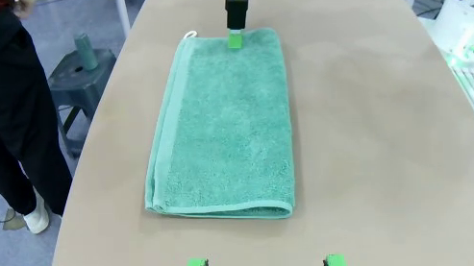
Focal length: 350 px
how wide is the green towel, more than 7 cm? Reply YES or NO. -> YES
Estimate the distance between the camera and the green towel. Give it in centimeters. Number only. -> 41.7
